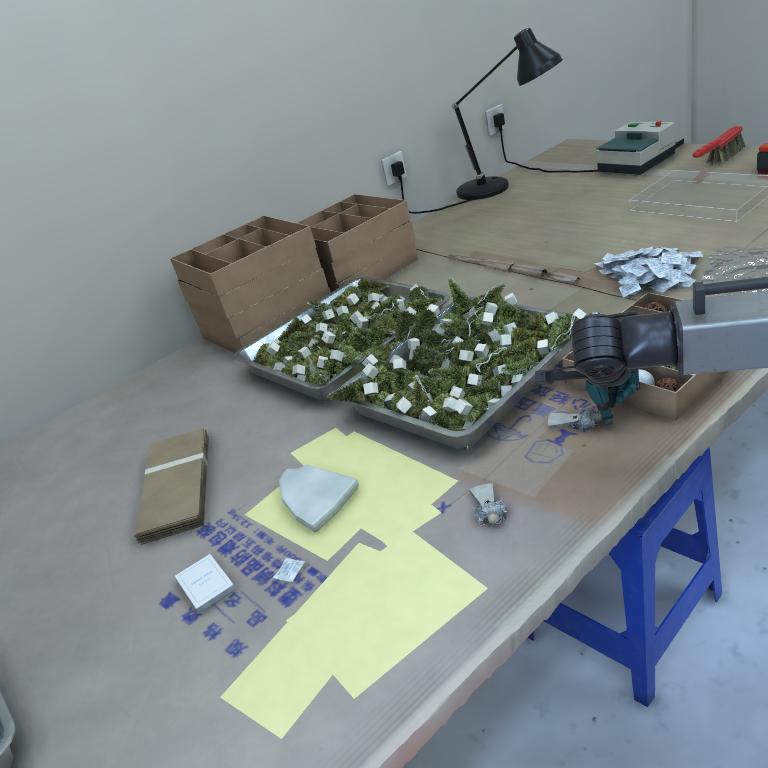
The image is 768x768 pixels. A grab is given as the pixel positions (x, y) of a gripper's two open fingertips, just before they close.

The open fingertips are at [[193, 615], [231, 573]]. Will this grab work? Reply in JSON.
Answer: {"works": true}

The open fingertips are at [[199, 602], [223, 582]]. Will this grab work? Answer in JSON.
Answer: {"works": false, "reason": "too_narrow"}

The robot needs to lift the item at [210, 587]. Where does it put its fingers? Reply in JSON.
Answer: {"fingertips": [[180, 600], [230, 569]]}

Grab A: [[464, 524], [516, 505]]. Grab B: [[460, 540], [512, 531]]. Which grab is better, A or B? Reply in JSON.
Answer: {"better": "A", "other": "misses"}

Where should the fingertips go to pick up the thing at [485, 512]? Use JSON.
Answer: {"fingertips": [[460, 514], [515, 502]]}

